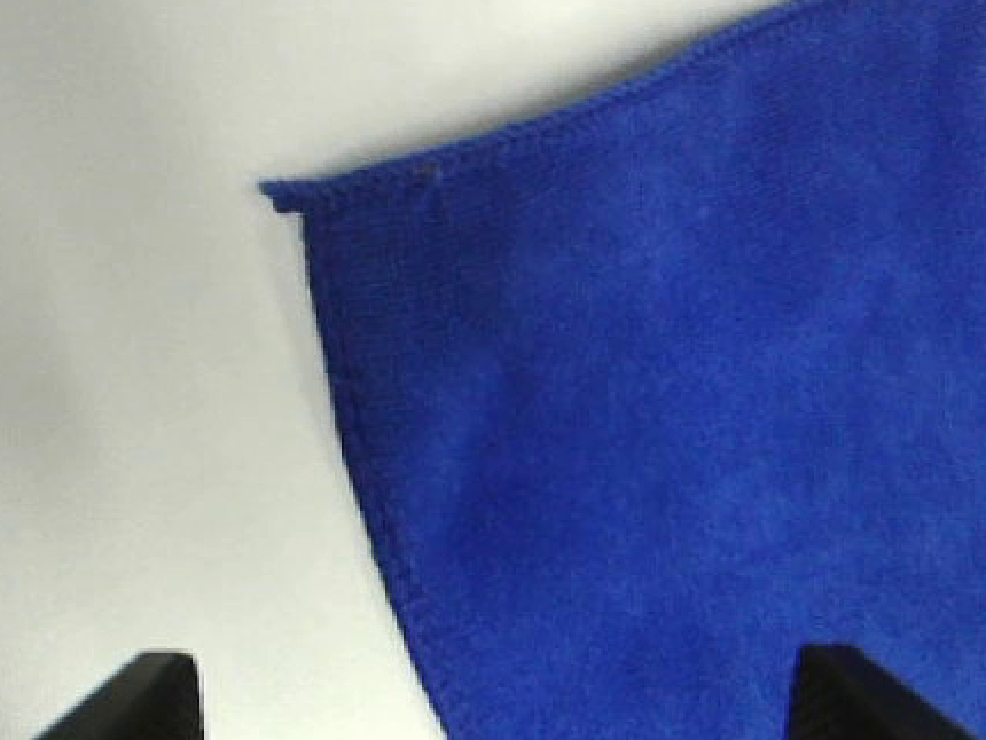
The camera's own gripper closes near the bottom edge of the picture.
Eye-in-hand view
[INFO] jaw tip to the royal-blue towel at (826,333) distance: 11.9 centimetres
